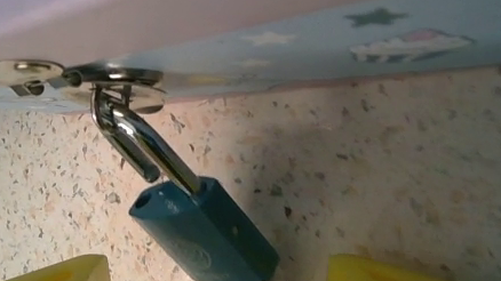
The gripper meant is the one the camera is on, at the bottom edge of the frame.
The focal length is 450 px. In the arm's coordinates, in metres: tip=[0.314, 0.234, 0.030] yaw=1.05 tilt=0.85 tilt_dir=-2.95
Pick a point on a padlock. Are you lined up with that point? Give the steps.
Padlock: pixel (205, 232)
Going straight down, the gripper lands at: (217, 276)
Gap right in the image ≈ 0.003 m
Gap up in the image ≈ 0.010 m
Image right, in the arm's axes = (cos(yaw), sin(yaw)) = (cos(1.05), sin(1.05)) = (0.498, 0.867)
Image up, in the arm's axes = (-sin(yaw), cos(yaw)) = (-0.867, 0.498)
Move = gap right × image right + gap up × image up = 0.003 × (0.498, 0.867) + 0.010 × (-0.867, 0.498) = (-0.007, 0.008) m
Goal = tip + move = (0.314, 0.234) + (-0.007, 0.008) = (0.307, 0.242) m
Distance to move = √((-0.007)² + 0.008²) = 0.011 m
Lined up (within 0.02 m)? 0.011 < 0.02, so yes
